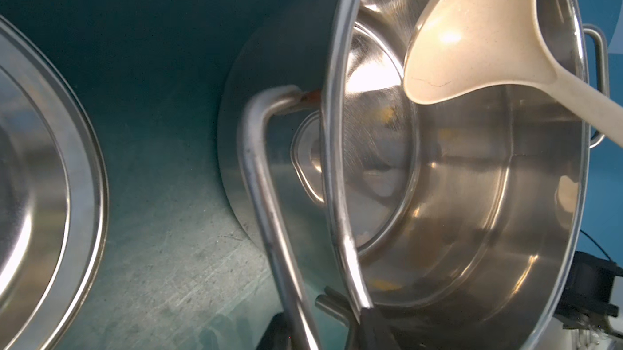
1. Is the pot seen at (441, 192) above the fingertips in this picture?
yes
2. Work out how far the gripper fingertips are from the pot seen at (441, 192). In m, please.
0.231 m
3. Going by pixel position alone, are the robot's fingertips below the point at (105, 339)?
no
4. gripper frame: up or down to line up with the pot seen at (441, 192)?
down
